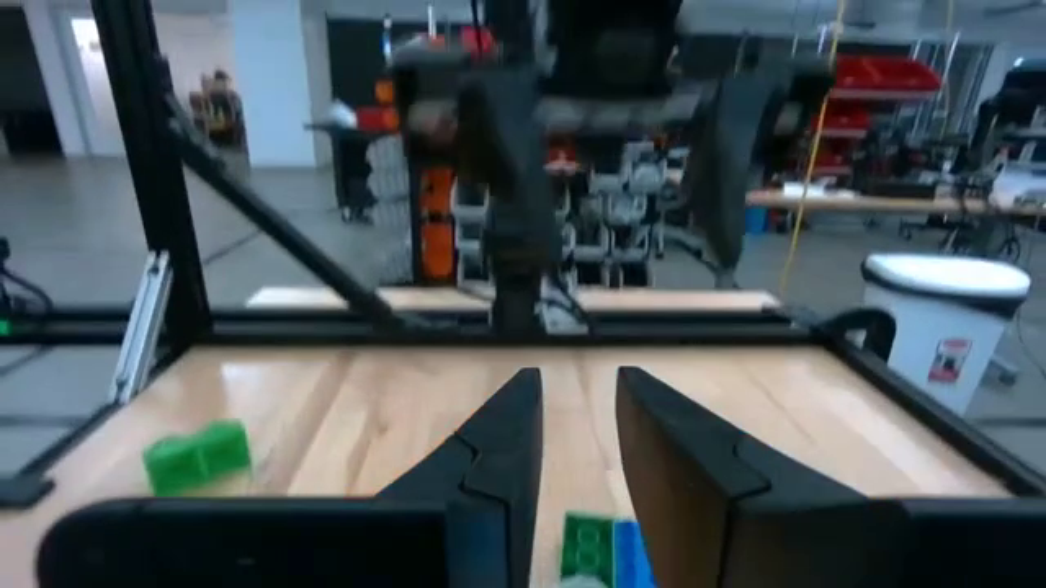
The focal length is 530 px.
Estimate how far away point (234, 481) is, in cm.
38.4
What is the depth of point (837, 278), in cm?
326.2
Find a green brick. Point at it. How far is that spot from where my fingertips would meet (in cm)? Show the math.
Where the fingertips would meet: at (576, 386), depth ≈ 10.9 cm
Green brick: at (585, 561), depth ≈ 30.2 cm
Ahead = object depth - fingertip depth = 30.2 - 10.9 = 19.3 cm
Right of the fingertips ≈ 2.4 cm
Down from the fingertips ≈ 13.4 cm
Total distance = √(ahead² + right² + down²) = √(19.3² + 2.4² + 13.4²) = 23.6 cm
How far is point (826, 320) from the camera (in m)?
0.624
